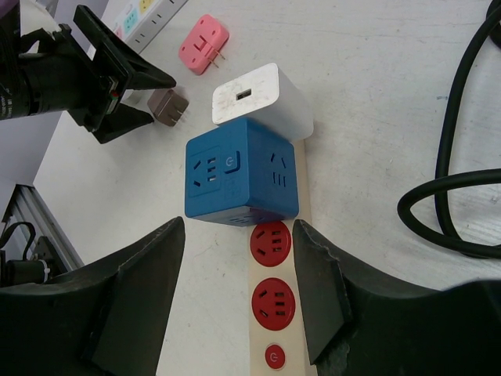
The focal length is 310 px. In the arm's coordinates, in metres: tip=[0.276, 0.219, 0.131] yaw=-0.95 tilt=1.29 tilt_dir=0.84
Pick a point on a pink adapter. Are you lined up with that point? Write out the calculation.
Pink adapter: at (207, 37)
Going straight down, the gripper lands at: (331, 253)
Error right in the image ≈ -0.123 m
Error up in the image ≈ 0.264 m
Image right, in the arm's axes = (cos(yaw), sin(yaw)) = (cos(-0.95), sin(-0.95)) = (0.582, -0.813)
Image up, in the arm's axes = (-sin(yaw), cos(yaw)) = (0.813, 0.582)
Move = error right · image right + error up · image up = -0.123 · (0.582, -0.813) + 0.264 · (0.813, 0.582) = (0.143, 0.254) m
Target = tip + move = (0.276, 0.219) + (0.143, 0.254) = (0.419, 0.473) m
Length of the move = √(0.143² + 0.254²) = 0.291 m
Lined up (within 0.02 m)? 0.291 ≥ 0.02, so no
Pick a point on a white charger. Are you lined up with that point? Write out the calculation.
White charger: at (263, 95)
Going straight down, the gripper lands at: (331, 253)
Error right in the image ≈ -0.001 m
Error up in the image ≈ 0.090 m
Image right, in the arm's axes = (cos(yaw), sin(yaw)) = (cos(-0.95), sin(-0.95)) = (0.582, -0.813)
Image up, in the arm's axes = (-sin(yaw), cos(yaw)) = (0.813, 0.582)
Move = error right · image right + error up · image up = -0.001 · (0.582, -0.813) + 0.090 · (0.813, 0.582) = (0.073, 0.053) m
Target = tip + move = (0.276, 0.219) + (0.073, 0.053) = (0.349, 0.272) m
Length of the move = √(0.073² + 0.053²) = 0.090 m
Lined up (within 0.02 m)? 0.090 ≥ 0.02, so no
